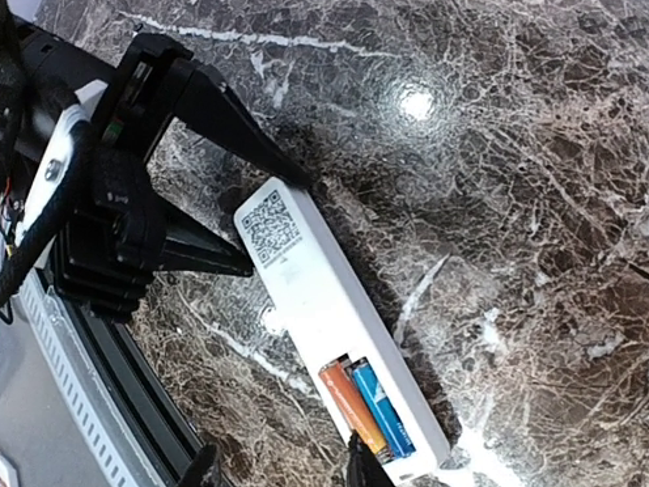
[request] Which is the more faraway one, the spot at [34, 471] or the orange battery near [350, 407]? Answer in a sentence.
[reply] Looking at the spot at [34, 471] and the orange battery near [350, 407], the one further back is the spot at [34, 471].
[request] Which is the more faraway one, the spot at [127, 381] or the spot at [529, 261]? Answer in a sentence.
[reply] Looking at the spot at [127, 381] and the spot at [529, 261], the one further back is the spot at [127, 381].
[request] Tell me the distance from the viewpoint to the spot at [544, 369]. Report lengths in centimetres. Answer in a sentence.
[reply] The spot at [544, 369] has a depth from the camera of 16.0cm.
[request] Could you estimate how far the spot at [15, 94] is from the camera (centimetres)? Answer in a sentence.
[reply] The estimated depth of the spot at [15, 94] from the camera is 14.4cm.
[request] If I'm looking through this camera, how far away is the spot at [394, 433] (centimetres)? Answer in a sentence.
[reply] The depth of the spot at [394, 433] is 17.0cm.
[request] How far is the spot at [581, 462] from where the picture was taken (centimetres)? Answer in a sentence.
[reply] The spot at [581, 462] appears at a camera distance of 14.7cm.
[request] Report the point-to-point distance between the spot at [529, 261] and the orange battery near [350, 407]. Report lengths in centimetres. Answer in a sentence.
[reply] The segment joining the spot at [529, 261] and the orange battery near [350, 407] has a length of 9.4cm.
